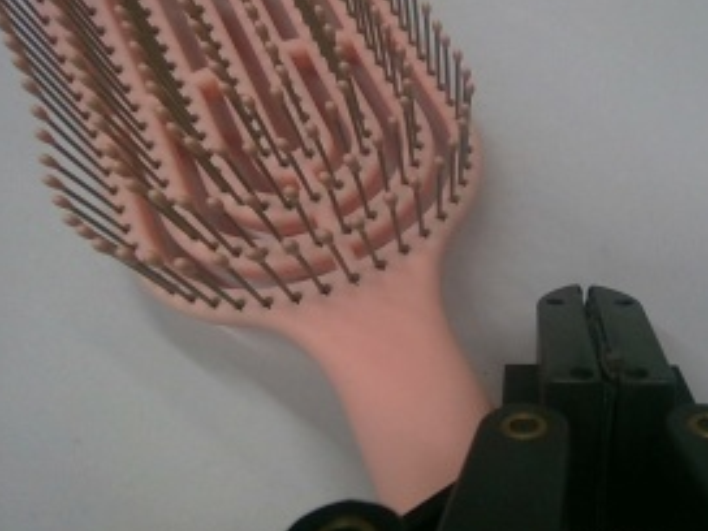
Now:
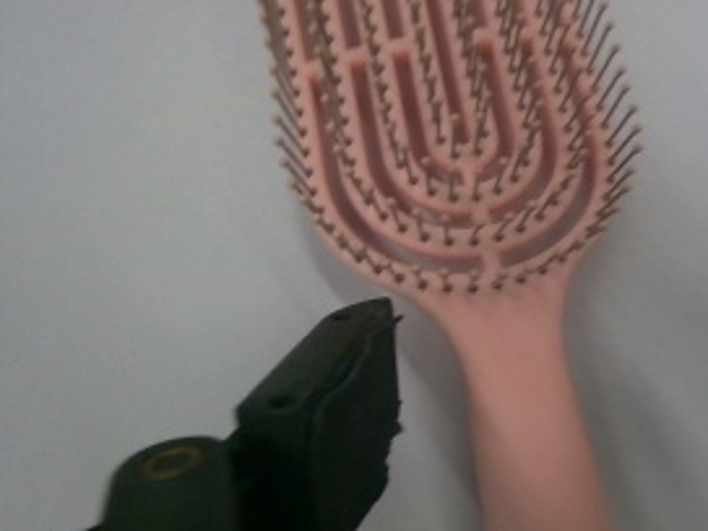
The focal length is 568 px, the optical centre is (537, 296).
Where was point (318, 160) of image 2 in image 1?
[136, 211]
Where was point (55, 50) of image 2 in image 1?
out of view
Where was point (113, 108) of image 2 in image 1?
out of view
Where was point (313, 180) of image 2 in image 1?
[132, 234]
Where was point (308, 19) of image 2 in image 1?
[100, 75]
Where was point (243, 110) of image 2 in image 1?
[55, 195]
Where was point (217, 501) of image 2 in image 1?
on the gripper
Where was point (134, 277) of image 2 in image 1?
out of view
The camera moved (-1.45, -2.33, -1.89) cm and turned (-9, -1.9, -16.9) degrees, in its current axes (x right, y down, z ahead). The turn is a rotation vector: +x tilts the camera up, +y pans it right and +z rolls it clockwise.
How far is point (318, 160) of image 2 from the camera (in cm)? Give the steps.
Match in image 1: (136, 211)
Lens distortion: small
With the camera's turn undone = (136, 211) rotated by (9, 1.9, 16.9) degrees = (199, 5)
Parallax in y = 5 - 160 = -155 px
Pixels from centre = 5 - 296 = -291 px
Depth = (focal length * move down - pixels from centre * move ahead) / parallax = (568 * (-2.33) - (-291) * (-1.89)) / (-155) = (-1323.44 - 549.99) / (-155) = -1873.43 / (-155) = 12.1 cm
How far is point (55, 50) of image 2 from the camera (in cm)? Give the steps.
Match in image 1: out of view, so can't triangulate
Depth ≈ 12.9 cm
